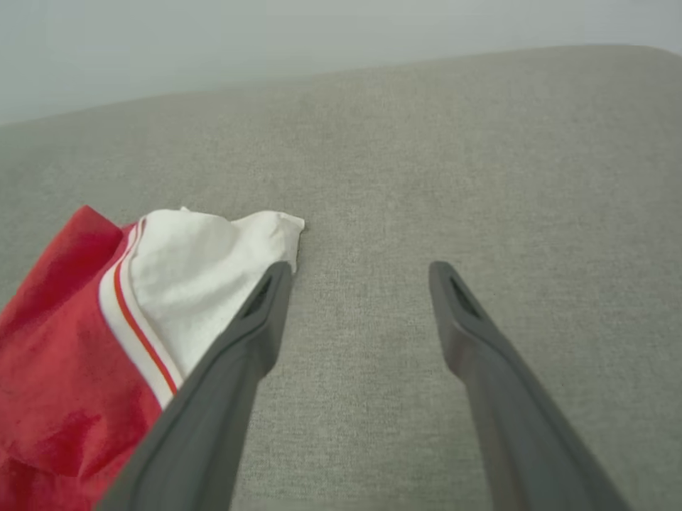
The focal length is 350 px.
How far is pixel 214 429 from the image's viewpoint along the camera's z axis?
0.212ft

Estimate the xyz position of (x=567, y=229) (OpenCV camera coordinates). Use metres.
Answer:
(0.149, -0.017, 0.220)

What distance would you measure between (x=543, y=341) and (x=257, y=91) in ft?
1.194

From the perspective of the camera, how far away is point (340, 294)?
0.218m

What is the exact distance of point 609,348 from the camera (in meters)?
0.180

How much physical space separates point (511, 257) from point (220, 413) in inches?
7.82

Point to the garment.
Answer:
(81, 341)

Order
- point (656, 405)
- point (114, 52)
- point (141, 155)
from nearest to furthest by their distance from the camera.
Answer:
point (656, 405) < point (141, 155) < point (114, 52)

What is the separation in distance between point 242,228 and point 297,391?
0.102 meters

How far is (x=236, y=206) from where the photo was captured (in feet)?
0.898

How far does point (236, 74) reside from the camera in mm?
572

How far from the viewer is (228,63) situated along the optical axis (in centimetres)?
55.8

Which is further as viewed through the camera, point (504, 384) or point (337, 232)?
point (337, 232)

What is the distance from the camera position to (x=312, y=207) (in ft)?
0.852

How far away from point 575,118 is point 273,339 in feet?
1.033

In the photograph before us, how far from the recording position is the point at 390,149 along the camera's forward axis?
11.14 inches

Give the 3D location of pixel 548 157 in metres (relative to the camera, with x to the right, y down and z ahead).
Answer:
(0.158, -0.075, 0.255)

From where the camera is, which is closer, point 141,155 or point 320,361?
point 320,361
